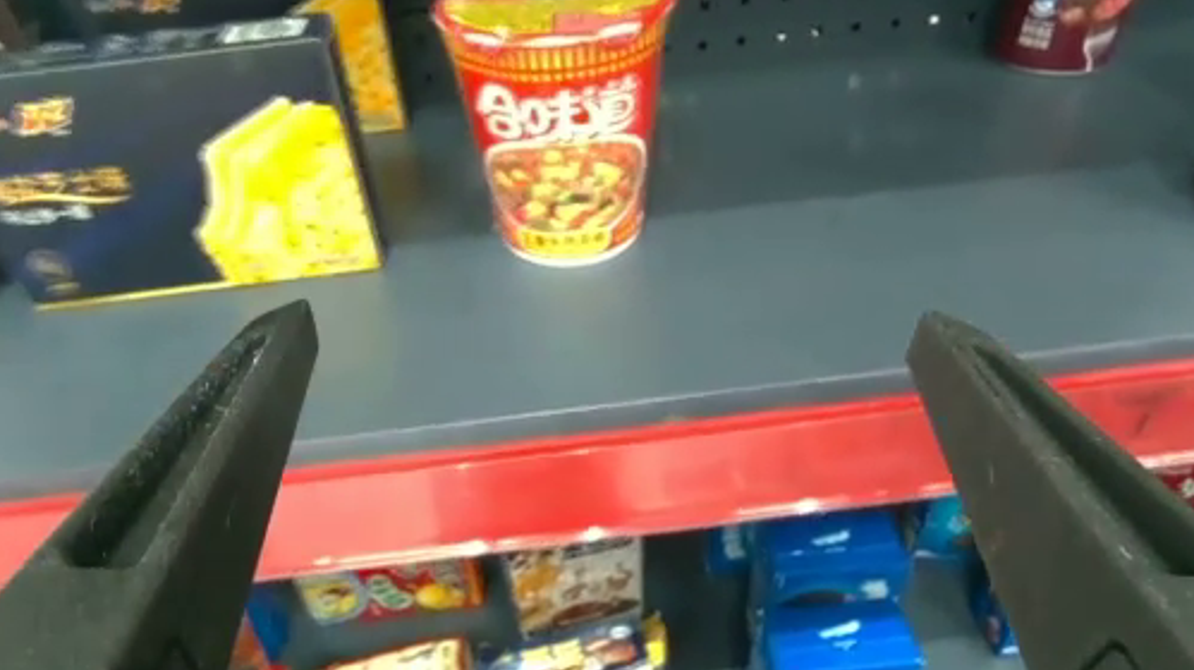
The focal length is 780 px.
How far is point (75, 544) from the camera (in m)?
0.079
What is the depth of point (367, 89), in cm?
43.3
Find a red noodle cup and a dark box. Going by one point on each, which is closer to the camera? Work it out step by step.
Red noodle cup: at (553, 29), depth ≈ 27.1 cm
Dark box: at (154, 156), depth ≈ 30.5 cm
Comparison: 27.1 < 30.5
Closer to the camera: red noodle cup
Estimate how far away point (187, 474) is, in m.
0.090
